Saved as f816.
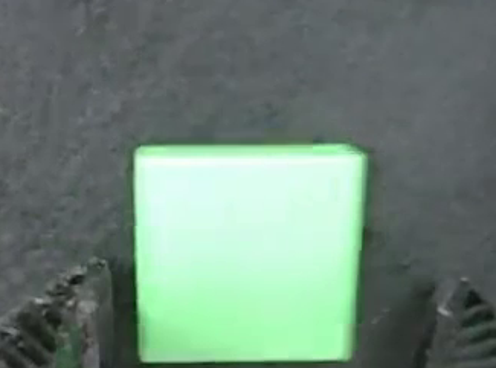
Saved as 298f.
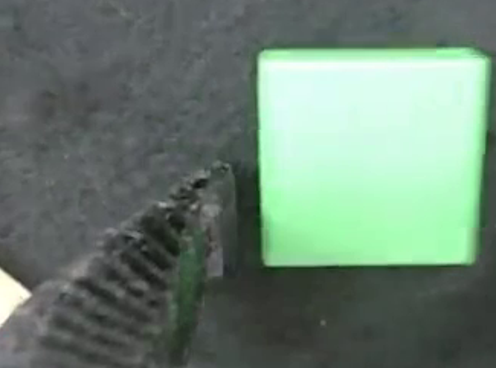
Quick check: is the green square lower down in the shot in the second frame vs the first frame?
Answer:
No
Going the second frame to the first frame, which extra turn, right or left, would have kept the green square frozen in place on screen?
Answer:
Left
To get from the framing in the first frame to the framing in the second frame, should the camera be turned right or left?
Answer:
Left
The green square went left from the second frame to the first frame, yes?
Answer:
Yes
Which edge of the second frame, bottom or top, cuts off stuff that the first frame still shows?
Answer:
Top
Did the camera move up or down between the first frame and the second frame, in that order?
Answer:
Down
